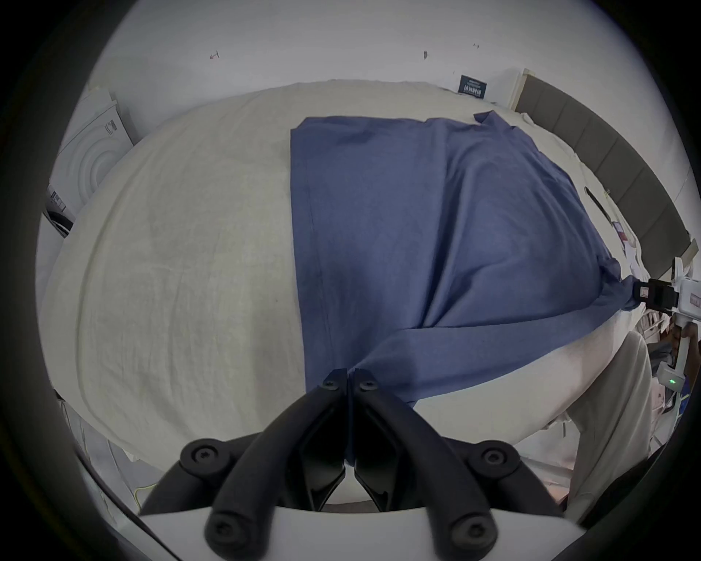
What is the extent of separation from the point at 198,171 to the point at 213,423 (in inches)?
13.32

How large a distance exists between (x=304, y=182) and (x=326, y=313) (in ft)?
0.490

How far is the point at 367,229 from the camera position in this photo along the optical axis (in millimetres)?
177

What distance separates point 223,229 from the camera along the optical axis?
18.3 centimetres

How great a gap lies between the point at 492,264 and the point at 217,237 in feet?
0.883

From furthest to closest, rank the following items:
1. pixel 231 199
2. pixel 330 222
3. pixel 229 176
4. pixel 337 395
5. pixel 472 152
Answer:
pixel 472 152 → pixel 229 176 → pixel 231 199 → pixel 330 222 → pixel 337 395

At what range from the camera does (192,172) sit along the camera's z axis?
0.237 m

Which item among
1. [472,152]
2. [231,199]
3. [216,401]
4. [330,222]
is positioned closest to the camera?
[216,401]

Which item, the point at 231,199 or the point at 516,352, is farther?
the point at 231,199

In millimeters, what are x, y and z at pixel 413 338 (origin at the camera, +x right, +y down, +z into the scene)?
(42, 39, 133)

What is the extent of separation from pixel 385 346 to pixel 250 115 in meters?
0.541

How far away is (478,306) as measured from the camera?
14.8 cm

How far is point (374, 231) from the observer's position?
0.177 metres

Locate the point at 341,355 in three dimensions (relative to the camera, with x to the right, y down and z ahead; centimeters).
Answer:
(-0.7, 5.0, 13.2)

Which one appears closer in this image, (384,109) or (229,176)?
(229,176)

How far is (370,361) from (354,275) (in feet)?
0.214

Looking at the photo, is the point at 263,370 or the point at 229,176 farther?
the point at 229,176

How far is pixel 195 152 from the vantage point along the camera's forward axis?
10.69 inches

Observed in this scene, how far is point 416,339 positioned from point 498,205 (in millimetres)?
208

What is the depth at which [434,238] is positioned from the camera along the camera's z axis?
174 millimetres

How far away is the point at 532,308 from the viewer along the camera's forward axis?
14.8cm

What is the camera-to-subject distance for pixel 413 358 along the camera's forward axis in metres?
0.128

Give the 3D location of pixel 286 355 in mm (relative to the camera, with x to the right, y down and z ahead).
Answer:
(-45, 52, 133)
